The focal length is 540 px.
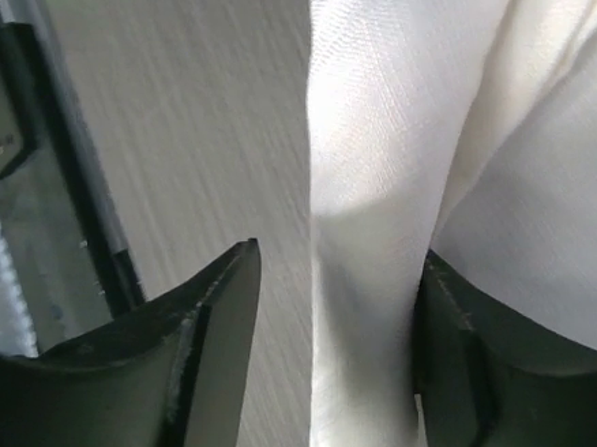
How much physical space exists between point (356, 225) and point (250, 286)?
31mm

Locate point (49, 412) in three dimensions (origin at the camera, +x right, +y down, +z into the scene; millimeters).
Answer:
(-23, 18, 53)

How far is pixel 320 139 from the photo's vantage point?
0.138 meters

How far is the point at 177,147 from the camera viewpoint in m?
0.224

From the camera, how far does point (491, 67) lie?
12.7cm

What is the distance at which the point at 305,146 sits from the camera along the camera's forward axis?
0.578 feet

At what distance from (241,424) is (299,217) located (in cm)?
10.6

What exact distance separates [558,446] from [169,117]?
0.200 m

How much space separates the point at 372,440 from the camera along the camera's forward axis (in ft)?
0.494

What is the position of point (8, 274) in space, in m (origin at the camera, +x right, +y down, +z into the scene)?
(-0.194, 0.034, 0.375)

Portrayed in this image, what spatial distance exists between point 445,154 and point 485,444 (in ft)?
0.247

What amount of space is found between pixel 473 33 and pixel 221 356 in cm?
8.9

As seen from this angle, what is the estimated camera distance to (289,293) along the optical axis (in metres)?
0.198

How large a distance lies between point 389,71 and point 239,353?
0.073m

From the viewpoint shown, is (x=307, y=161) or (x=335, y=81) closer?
(x=335, y=81)

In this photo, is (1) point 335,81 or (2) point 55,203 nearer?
(1) point 335,81

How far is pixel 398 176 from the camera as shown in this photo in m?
0.127

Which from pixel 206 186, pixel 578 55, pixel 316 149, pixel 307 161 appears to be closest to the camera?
pixel 578 55

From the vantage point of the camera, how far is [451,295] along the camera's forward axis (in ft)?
0.332

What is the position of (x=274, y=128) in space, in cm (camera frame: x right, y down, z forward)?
(-0.8, -3.3, 18.4)

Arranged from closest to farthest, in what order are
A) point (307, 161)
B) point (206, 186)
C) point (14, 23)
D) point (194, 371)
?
1. point (194, 371)
2. point (307, 161)
3. point (206, 186)
4. point (14, 23)

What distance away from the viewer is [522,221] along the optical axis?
13.1 centimetres

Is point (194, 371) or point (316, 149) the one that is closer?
point (194, 371)
